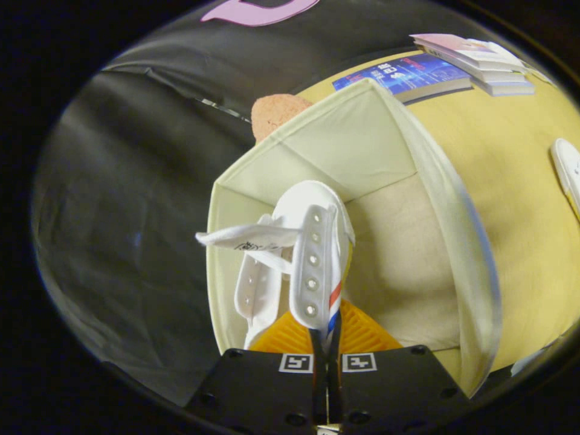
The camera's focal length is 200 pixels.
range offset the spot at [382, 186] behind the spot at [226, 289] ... 71 millimetres
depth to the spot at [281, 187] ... 210 millimetres
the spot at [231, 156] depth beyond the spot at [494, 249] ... 483 millimetres
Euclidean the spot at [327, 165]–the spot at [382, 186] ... 100 millimetres
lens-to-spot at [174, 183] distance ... 461 millimetres
